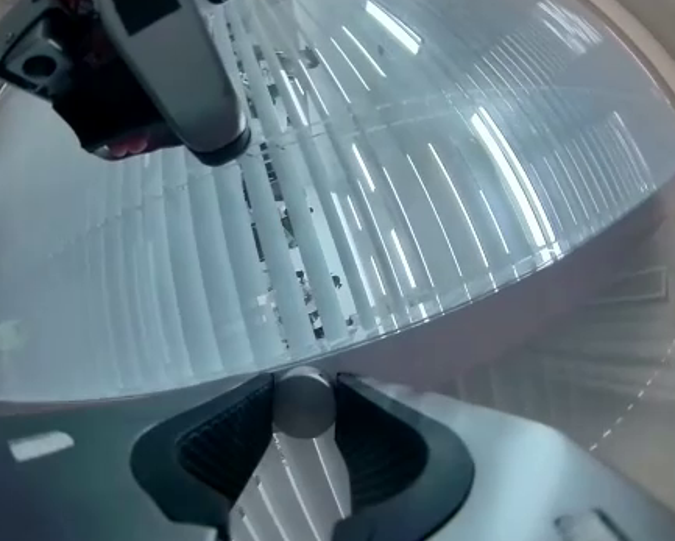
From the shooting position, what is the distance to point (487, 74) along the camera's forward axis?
187 millimetres

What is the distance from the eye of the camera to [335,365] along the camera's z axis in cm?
11.8

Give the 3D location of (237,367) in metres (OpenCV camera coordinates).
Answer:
(-0.063, 0.063, 0.137)

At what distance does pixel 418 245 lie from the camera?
0.502 ft

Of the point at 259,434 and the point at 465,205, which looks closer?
the point at 259,434

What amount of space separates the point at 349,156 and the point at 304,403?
158 millimetres

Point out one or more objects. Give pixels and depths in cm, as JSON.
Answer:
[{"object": "tilt wand", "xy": [303, 404], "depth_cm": 10.3}]

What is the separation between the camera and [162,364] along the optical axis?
135mm

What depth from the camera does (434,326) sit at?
0.12 m

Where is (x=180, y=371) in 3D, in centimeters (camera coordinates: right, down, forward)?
(-10.7, 7.2, 13.4)

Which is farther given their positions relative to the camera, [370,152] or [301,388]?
[370,152]

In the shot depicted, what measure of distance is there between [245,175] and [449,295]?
16.5cm

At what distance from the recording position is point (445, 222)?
0.16 metres

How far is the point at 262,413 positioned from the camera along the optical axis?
9.5cm

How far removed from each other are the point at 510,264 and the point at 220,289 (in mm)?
204

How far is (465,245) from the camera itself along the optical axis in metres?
0.15

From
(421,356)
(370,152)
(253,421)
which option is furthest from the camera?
(370,152)

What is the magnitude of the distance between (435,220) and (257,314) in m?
0.13
